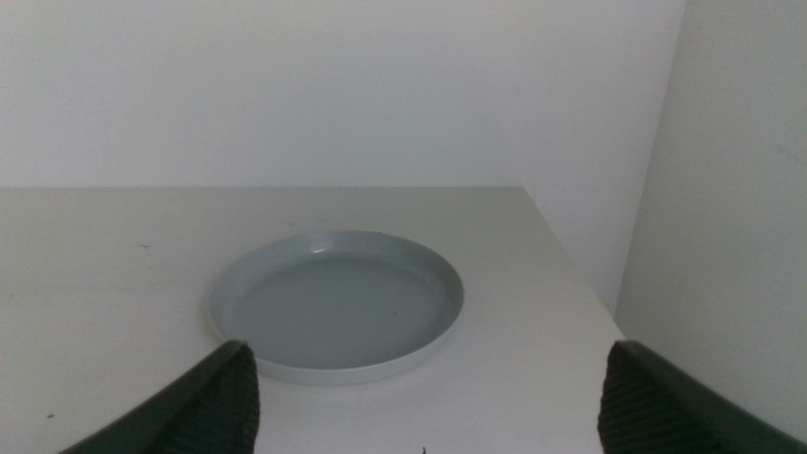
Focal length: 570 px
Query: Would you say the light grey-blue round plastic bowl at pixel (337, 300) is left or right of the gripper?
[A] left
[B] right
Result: [A] left
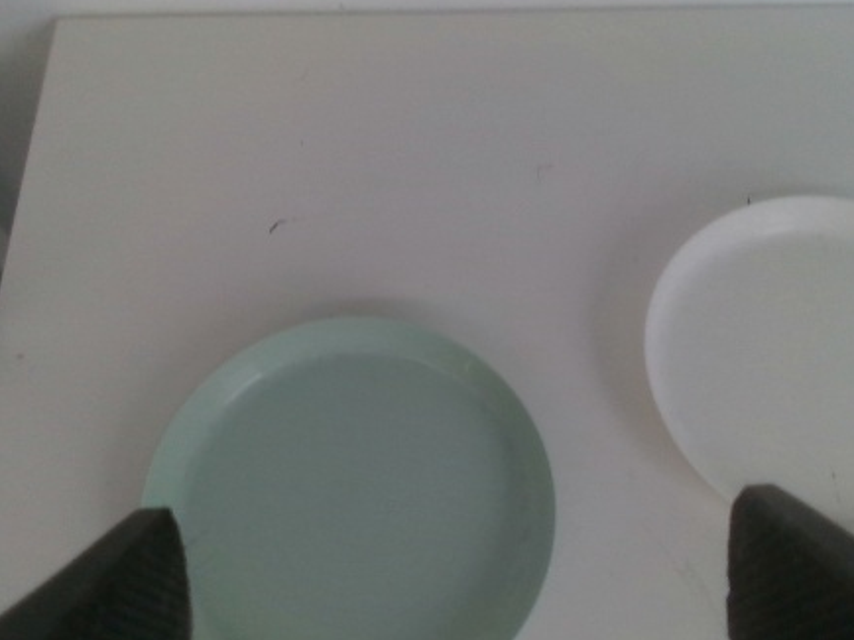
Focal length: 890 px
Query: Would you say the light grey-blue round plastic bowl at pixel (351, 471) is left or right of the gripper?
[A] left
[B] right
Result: [A] left
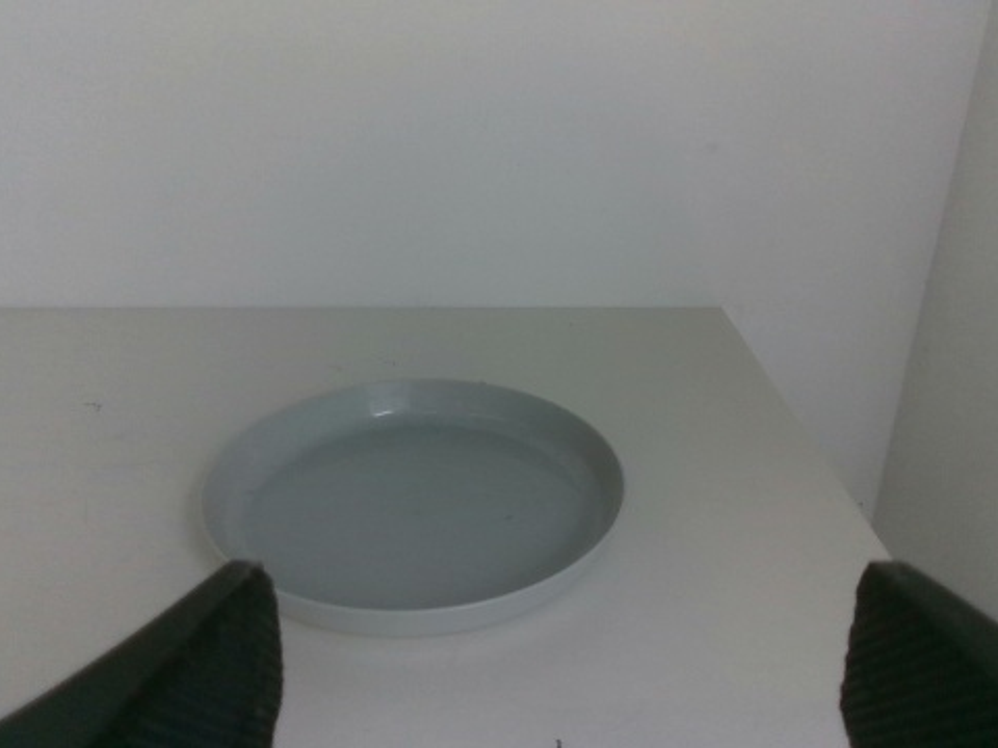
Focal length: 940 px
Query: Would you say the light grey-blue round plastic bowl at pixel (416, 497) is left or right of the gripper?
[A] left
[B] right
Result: [A] left
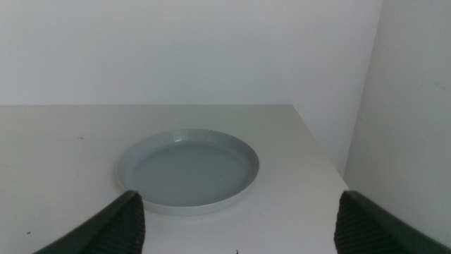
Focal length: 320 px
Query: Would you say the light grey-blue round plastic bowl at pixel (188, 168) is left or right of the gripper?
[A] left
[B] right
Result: [A] left
